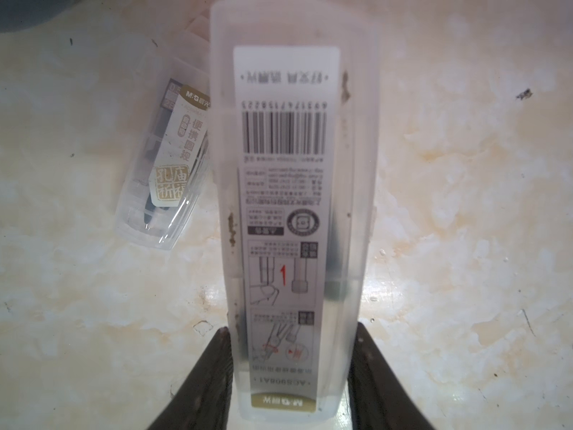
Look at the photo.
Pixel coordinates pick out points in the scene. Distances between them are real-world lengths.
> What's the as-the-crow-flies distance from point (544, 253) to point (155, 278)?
0.328 m.
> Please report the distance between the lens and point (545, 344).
0.237 m.
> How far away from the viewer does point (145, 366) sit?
0.199 m.
